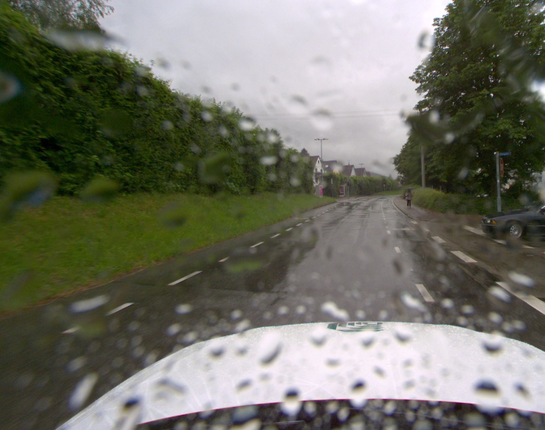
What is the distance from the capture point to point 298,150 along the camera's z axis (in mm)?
35113

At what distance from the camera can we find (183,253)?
9751 mm

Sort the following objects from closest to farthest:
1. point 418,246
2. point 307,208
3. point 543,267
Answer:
point 543,267
point 418,246
point 307,208

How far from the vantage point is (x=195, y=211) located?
14096 mm

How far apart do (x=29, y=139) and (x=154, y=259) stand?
412 centimetres

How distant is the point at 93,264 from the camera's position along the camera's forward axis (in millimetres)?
7828

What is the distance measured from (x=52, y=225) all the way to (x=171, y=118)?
752 cm

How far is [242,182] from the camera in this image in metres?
22.7

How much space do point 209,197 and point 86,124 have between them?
7903 millimetres

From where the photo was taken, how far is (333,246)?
9.50m

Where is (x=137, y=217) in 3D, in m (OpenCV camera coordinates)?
(-3.72, 0.02, 11.00)

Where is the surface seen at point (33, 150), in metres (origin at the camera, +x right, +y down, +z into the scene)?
(-5.48, -1.56, 9.55)

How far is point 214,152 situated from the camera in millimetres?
18803

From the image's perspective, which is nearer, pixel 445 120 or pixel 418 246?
pixel 418 246

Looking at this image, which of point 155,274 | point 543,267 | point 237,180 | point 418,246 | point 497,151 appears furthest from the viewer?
point 237,180

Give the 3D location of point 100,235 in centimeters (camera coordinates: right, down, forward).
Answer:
(-381, 44, 905)

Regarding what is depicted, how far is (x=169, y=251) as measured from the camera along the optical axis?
9.33 m

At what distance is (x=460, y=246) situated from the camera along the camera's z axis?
8401 millimetres

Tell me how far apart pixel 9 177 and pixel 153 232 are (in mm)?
3161

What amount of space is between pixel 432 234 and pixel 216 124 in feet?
41.5

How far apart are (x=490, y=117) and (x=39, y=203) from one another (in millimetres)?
17277

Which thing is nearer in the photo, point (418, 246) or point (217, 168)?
point (418, 246)

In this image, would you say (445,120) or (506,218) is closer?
(506,218)
